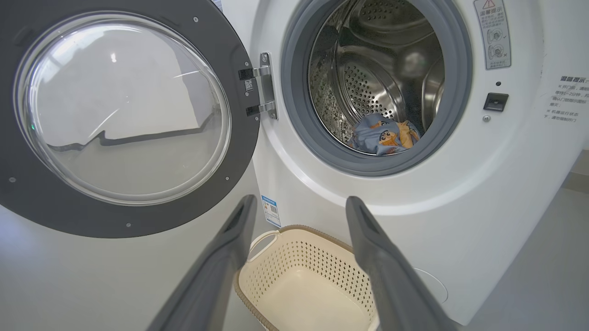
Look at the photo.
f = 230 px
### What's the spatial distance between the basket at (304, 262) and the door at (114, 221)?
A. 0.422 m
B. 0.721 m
A.

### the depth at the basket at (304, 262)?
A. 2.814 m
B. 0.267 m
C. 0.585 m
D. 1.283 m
C.

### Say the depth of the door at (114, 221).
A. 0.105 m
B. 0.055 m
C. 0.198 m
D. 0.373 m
D.

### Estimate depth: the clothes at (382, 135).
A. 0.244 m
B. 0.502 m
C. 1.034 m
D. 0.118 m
B.

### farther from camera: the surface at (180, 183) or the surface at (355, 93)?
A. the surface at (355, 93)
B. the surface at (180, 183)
A.

